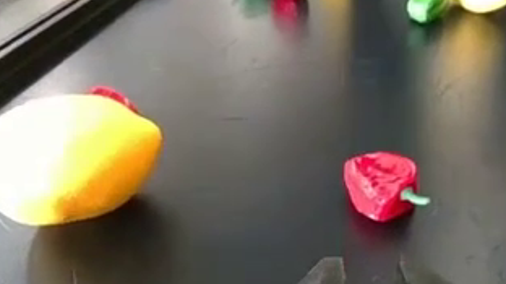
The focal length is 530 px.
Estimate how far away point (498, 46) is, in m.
0.376
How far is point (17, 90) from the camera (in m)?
0.354
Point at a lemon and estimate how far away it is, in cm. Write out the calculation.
Location: (65, 159)
Endpoints: (57, 96), (78, 220)
Apparent span = sqrt((78 - 57)^2 + (220 - 96)^2) = 126 px
Physical span: about 5.6 cm
Distance = focal length * physical span / apparent span = 530 * 5.6 / 126 = 23.6 cm
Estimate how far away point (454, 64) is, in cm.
36.0
